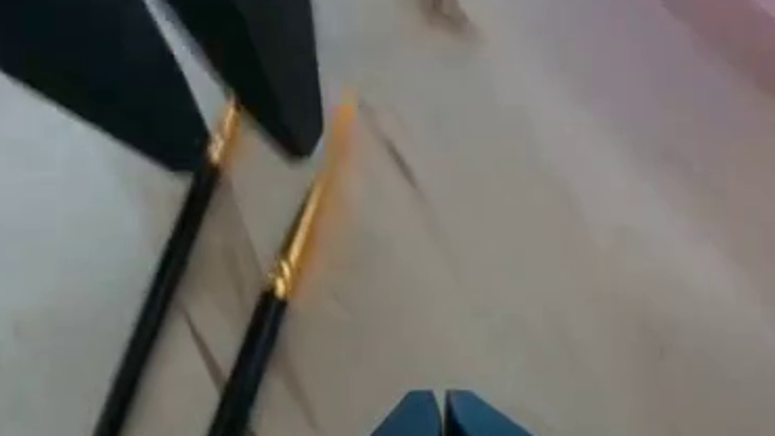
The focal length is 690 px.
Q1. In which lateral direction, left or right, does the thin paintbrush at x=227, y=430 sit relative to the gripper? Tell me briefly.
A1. left

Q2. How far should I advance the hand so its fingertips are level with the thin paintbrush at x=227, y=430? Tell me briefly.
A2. 0.019 m or so.

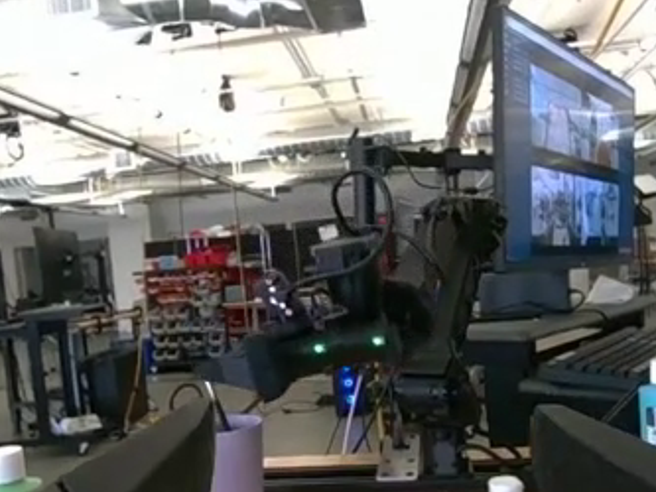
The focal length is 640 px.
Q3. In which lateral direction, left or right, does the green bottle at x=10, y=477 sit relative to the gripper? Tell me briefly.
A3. left

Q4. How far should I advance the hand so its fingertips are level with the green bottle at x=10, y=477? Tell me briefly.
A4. 0.305 m or so.

